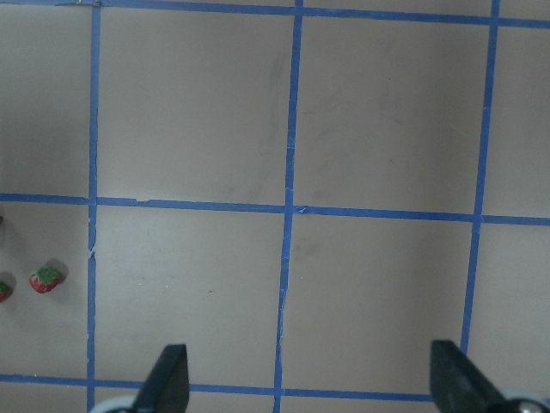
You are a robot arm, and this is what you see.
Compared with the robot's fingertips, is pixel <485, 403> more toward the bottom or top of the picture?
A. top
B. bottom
B. bottom

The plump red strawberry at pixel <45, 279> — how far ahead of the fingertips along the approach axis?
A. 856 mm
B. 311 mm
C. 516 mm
B. 311 mm

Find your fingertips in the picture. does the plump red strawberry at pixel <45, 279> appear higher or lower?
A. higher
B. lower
A. higher

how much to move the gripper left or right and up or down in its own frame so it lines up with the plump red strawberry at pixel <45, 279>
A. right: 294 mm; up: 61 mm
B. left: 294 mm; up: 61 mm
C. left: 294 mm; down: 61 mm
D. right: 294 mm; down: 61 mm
C. left: 294 mm; down: 61 mm

